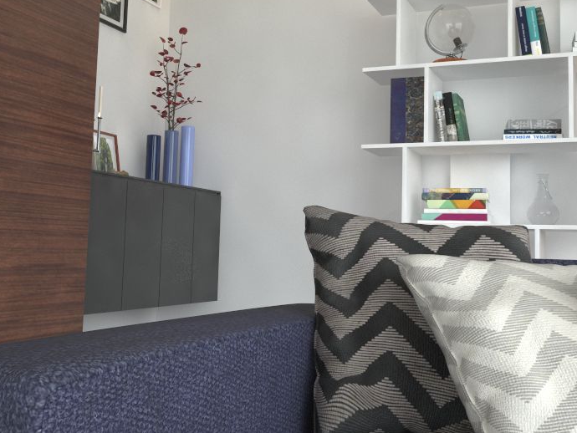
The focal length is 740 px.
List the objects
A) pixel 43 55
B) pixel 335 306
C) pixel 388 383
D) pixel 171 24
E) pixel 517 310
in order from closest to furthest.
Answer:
pixel 517 310 < pixel 388 383 < pixel 335 306 < pixel 43 55 < pixel 171 24

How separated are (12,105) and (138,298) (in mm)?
1105

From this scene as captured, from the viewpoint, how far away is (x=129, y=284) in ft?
10.6

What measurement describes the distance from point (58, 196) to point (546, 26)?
2.29 metres

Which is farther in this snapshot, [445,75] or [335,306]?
[445,75]

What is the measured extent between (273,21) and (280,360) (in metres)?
3.10

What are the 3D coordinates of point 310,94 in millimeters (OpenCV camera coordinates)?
(116, -639, 3824)

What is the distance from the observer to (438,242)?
4.12ft

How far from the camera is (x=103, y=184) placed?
3048mm

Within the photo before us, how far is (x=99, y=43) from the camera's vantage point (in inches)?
143

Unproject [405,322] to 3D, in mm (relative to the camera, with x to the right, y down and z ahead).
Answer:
(183, 166, 1170)

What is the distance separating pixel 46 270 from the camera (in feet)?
8.85

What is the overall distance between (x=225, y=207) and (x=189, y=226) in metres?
0.36

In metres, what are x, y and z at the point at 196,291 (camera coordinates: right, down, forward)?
(-0.46, 0.38, 3.75)

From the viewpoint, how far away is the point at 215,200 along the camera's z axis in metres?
3.91

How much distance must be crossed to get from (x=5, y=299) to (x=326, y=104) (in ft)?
6.30

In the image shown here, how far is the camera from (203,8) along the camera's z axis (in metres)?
4.11

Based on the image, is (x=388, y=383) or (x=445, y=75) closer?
(x=388, y=383)

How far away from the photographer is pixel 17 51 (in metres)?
2.54

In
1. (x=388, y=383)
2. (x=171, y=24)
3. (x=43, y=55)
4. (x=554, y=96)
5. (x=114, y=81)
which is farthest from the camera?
(x=171, y=24)

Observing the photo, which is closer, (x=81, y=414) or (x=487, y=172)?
(x=81, y=414)

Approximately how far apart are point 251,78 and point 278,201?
0.70 metres

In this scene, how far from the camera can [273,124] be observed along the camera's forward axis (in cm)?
390
